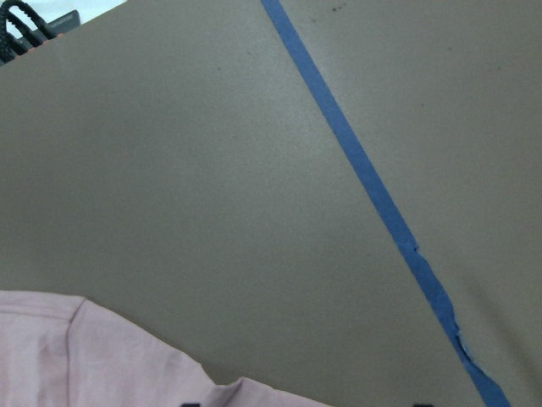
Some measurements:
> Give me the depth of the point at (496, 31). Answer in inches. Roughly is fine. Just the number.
9
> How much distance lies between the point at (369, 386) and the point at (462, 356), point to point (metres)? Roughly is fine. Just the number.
0.05
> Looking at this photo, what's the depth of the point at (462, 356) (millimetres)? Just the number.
189
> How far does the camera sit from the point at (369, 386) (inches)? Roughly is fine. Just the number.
8
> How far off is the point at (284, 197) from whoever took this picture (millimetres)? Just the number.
219
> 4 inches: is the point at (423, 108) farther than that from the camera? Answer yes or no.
Yes
